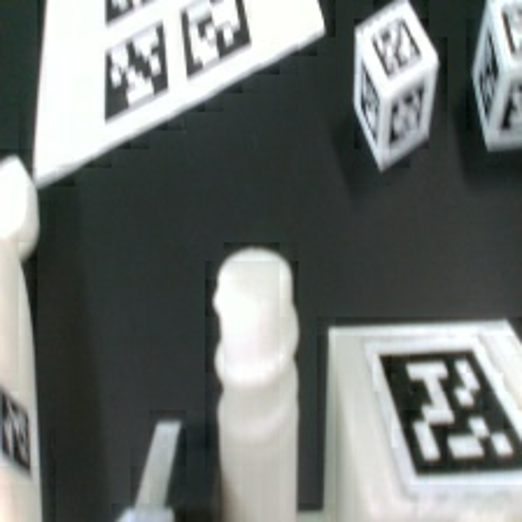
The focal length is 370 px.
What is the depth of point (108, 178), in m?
0.239
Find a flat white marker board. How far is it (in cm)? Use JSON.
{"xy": [164, 59], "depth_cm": 26.2}
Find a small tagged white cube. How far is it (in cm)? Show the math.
Pixel: (392, 85)
Edges: (355, 86), (434, 86)
Size in pixels = 434 - 355 = 79 px
True size ~ 4.0 cm
Depth = focal length * true size / size in pixels = 370 * 4.0 / 79 = 18.7 cm
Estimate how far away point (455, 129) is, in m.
0.207
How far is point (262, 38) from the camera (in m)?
0.252
